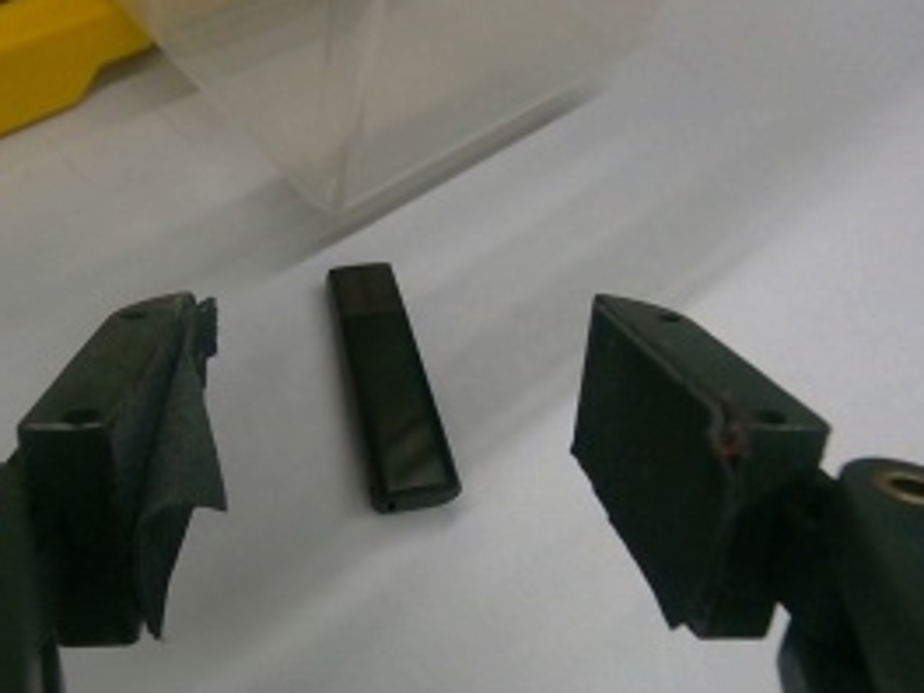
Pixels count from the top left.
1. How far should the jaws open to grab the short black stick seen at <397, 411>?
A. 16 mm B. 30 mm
A
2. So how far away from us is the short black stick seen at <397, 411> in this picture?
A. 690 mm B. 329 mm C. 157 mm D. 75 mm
C
